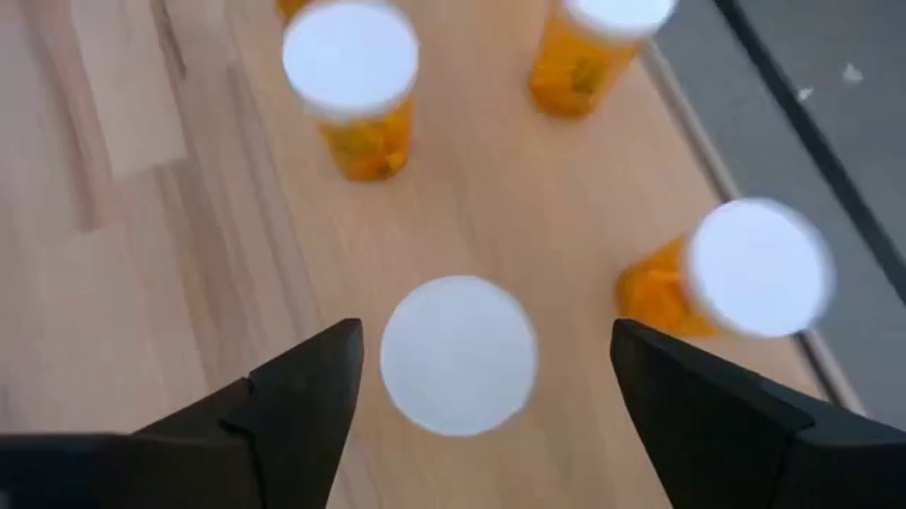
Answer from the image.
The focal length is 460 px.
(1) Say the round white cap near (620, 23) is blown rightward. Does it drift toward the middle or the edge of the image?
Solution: The edge
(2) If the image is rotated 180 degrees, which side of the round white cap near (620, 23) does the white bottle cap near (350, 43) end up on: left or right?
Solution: Right
